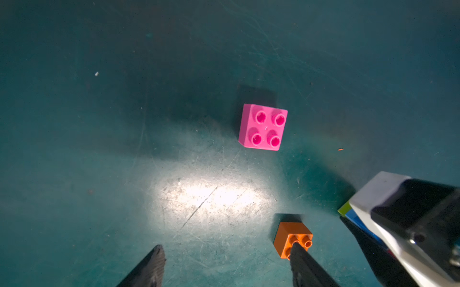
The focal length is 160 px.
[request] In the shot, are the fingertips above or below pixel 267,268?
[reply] above
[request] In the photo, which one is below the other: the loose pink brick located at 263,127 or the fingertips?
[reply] the fingertips
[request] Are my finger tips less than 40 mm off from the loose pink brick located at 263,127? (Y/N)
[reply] N
